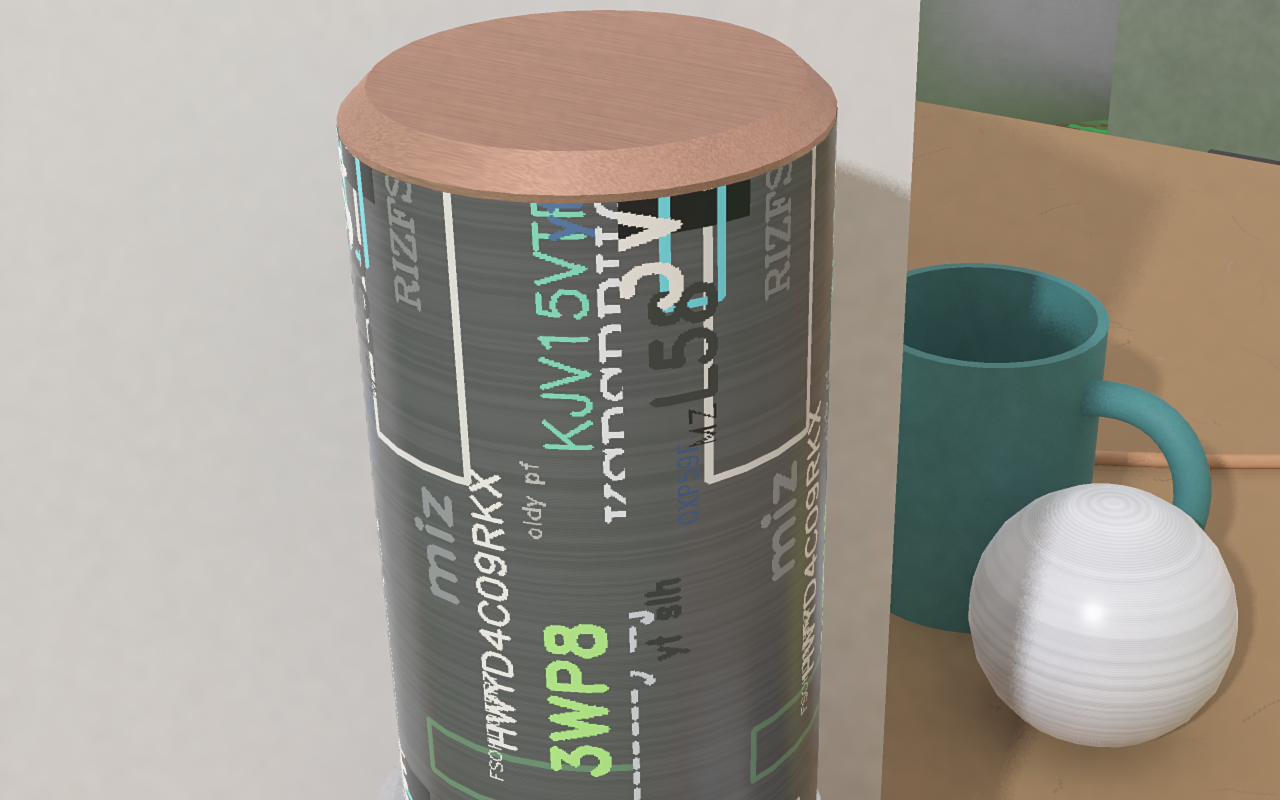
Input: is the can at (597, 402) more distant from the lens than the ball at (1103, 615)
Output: No.
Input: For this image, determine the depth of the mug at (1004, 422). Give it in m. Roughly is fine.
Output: 0.50 m.
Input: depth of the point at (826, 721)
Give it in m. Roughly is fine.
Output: 0.43 m.
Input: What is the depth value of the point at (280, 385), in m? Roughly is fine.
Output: 0.33 m.
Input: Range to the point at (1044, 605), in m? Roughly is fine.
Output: 0.46 m.
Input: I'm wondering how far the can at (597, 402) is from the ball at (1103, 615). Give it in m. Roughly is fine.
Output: 0.25 m.
